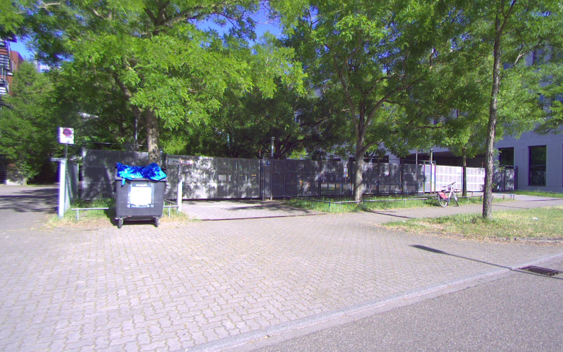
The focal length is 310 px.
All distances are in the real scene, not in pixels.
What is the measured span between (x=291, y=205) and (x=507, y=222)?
764cm

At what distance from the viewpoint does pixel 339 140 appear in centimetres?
2090

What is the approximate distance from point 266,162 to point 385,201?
21.8 feet

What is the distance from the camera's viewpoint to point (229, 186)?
53.9 feet

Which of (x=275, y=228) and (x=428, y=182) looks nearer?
(x=275, y=228)

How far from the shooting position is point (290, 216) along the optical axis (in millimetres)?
10486

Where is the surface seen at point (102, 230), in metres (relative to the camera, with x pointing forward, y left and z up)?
(7.24, 4.11, -1.19)

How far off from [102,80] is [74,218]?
358 centimetres

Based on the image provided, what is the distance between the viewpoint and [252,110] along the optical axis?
63.1 ft

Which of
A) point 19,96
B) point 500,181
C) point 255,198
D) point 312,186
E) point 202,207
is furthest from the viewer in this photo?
point 500,181

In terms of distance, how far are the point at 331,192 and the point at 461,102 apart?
9255mm

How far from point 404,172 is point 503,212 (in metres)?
11.5

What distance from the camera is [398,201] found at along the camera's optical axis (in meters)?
14.5

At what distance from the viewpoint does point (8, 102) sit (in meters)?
27.0

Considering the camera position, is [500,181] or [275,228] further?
[500,181]

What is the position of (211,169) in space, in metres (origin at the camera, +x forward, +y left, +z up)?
(15.91, 3.55, 0.31)

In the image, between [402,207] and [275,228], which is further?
[402,207]

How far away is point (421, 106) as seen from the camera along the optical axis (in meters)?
11.8

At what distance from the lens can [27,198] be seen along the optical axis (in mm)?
13880

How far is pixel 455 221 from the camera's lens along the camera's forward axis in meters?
9.33

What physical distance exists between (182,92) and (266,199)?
33.2ft

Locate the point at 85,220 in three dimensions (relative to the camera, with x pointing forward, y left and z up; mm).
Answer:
(8171, 5079, -1105)

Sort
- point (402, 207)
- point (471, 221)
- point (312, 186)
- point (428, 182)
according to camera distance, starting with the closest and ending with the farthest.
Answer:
point (471, 221) < point (402, 207) < point (312, 186) < point (428, 182)
